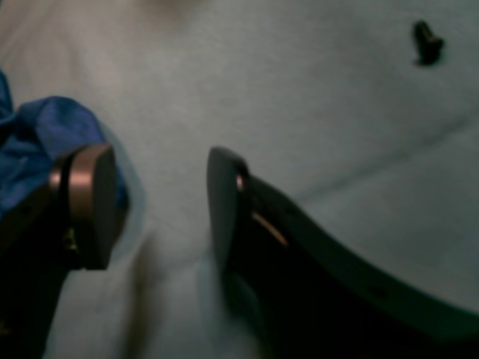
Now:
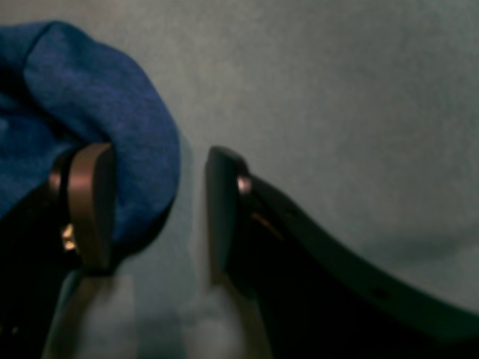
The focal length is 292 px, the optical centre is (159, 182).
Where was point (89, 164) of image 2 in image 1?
on the gripper
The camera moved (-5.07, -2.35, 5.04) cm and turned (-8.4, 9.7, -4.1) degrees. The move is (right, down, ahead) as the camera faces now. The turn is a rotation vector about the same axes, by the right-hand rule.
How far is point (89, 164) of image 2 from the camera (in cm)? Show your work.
In image 1: it moves with the camera, so can't triangulate
Depth: about 8.5 cm
